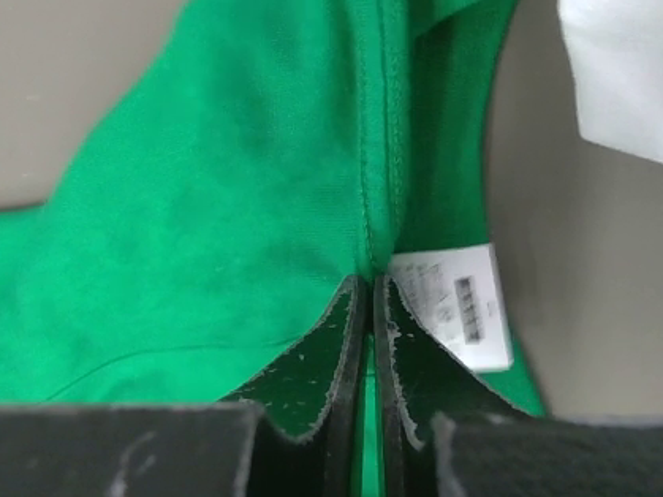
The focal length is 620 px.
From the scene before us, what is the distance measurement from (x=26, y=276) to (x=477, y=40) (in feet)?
0.49

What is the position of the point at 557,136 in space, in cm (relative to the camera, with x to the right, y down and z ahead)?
(5.2, -2.5, 13.6)

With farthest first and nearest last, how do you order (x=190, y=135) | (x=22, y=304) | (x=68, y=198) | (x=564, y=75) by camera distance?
1. (x=22, y=304)
2. (x=68, y=198)
3. (x=190, y=135)
4. (x=564, y=75)

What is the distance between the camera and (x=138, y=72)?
0.18 metres

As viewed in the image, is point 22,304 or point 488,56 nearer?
point 488,56

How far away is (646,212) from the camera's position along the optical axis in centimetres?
13.3

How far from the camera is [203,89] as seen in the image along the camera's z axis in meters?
0.15

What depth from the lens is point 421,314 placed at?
0.497 feet

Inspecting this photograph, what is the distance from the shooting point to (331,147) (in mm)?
148

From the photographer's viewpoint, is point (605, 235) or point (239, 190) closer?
point (605, 235)

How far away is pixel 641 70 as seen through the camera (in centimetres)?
8.3

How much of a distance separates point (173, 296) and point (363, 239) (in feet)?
0.22

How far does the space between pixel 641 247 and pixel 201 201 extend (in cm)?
10.8

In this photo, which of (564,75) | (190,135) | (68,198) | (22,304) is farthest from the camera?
(22,304)

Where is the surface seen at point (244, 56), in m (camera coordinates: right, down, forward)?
(-0.020, -0.044, 0.141)

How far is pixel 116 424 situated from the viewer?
3.5 cm

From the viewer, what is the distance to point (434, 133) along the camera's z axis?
0.14m

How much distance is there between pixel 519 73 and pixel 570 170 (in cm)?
2.5

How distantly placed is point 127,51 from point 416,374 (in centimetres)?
14.0

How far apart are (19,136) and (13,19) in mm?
37

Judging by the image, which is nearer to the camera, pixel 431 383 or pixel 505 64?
pixel 431 383

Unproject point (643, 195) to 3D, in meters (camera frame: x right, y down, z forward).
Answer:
(0.070, -0.012, 0.132)

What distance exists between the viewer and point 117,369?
204mm
